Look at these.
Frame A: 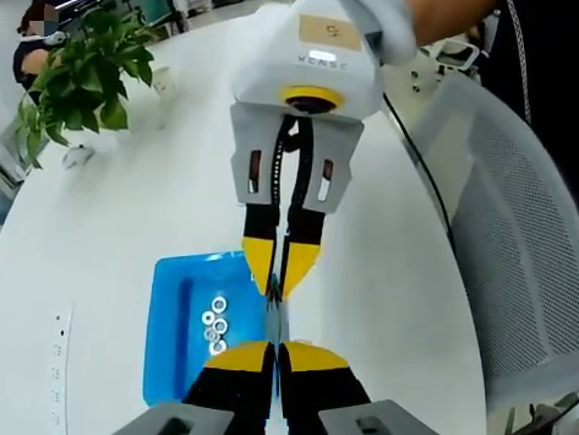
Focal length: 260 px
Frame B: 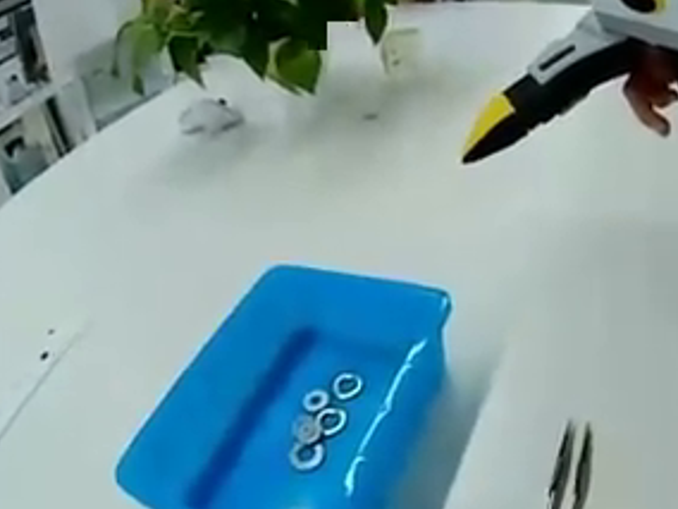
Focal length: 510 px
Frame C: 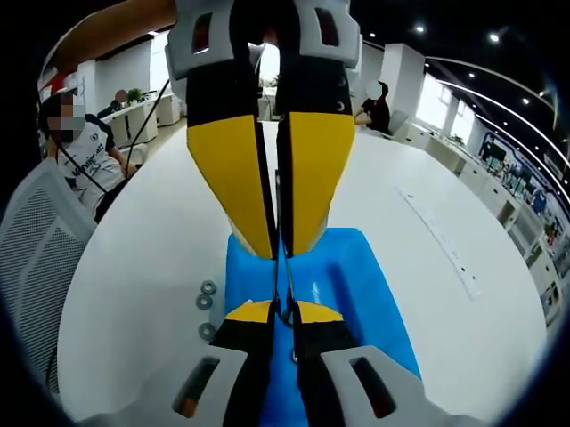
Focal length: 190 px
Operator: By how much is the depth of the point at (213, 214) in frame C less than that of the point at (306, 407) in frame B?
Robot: 1.7 inches
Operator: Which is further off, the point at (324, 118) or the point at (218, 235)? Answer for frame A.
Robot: the point at (218, 235)
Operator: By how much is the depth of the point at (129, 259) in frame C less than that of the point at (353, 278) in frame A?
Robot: 4.8 inches
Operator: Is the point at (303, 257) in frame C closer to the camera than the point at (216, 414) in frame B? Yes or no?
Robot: yes
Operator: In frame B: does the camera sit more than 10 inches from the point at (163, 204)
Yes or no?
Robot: yes
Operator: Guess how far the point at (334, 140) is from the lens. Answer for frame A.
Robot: 6.1 inches
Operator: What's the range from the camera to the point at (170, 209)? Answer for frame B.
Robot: 22.3 inches
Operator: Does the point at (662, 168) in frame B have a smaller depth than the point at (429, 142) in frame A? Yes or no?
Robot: no
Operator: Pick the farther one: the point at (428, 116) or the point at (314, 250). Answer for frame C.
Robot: the point at (428, 116)
